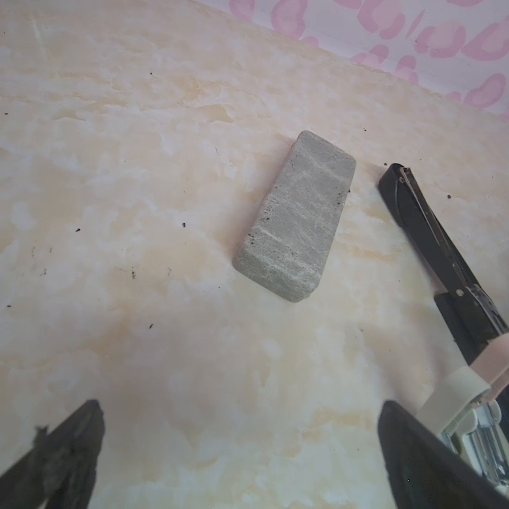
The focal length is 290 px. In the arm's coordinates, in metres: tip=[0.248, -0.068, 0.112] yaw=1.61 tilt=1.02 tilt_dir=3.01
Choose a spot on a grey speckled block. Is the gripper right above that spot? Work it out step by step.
Grey speckled block: pixel (281, 257)
Spot straight below the gripper: (192, 425)
Offset right in the image ≈ 0.054 m
Offset up in the image ≈ 0.102 m
Image right, in the arm's axes = (cos(yaw), sin(yaw)) = (cos(1.61), sin(1.61)) = (-0.039, 0.999)
Image up, in the arm's axes = (-sin(yaw), cos(yaw)) = (-0.999, -0.039)
Move = offset right × image right + offset up × image up = 0.054 × (-0.039, 0.999) + 0.102 × (-0.999, -0.039) = (-0.104, 0.050) m
Goal = tip + move = (0.248, -0.068) + (-0.104, 0.050) = (0.144, -0.018) m
Length of the move = √((-0.104)² + 0.050²) = 0.115 m
Lined up (within 0.02 m)? 0.115 ≥ 0.02, so no
